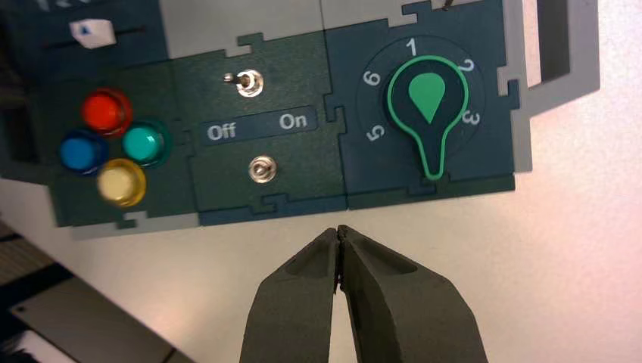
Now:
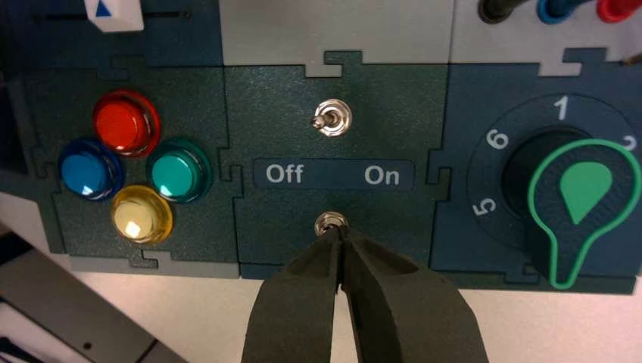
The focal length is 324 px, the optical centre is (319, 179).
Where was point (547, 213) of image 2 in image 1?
[408, 119]
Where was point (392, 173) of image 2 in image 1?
[300, 117]
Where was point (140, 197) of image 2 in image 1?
[119, 167]
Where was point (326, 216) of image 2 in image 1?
[257, 160]
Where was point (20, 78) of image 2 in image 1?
[34, 92]
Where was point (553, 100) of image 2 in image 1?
[404, 43]
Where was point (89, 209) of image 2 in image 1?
[84, 184]
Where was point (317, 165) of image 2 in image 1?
[245, 121]
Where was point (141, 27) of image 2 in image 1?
[114, 42]
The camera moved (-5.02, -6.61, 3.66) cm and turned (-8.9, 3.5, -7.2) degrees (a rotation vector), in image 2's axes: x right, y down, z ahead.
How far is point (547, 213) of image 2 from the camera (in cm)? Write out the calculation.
Same point in image 1: (408, 119)
Lens distortion: small
Corrected for the turn = (408, 119) rotated by (8.9, -3.5, 7.2) degrees = (400, 77)
Shift in x = 400 - 547 = -147 px
Pixels from centre = 400 - 319 = 81 px
Depth = (focal length · move right - pixels from centre · move ahead) / shift = (324 · (-5.02) - 81 · 3.66) / (-147) = (-1626.48 - 296.46) / (-147) = -1922.94 / (-147) = 13.1 cm
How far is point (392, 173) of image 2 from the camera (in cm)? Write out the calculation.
Same point in image 1: (300, 117)
Lens distortion: small
Corrected for the turn = (300, 117) rotated by (8.9, -3.5, 7.2) degrees = (290, 59)
Shift in y = 59 - 173 = -114 px
Pixels from centre = 59 - 179 = -120 px
Depth = (focal length · move down - pixels from centre · move ahead) / shift = (324 · (-6.61) - (-120) · 3.66) / (-114) = (-2141.64 - (-439.2)) / (-114) = -1702.44 / (-114) = 14.9 cm
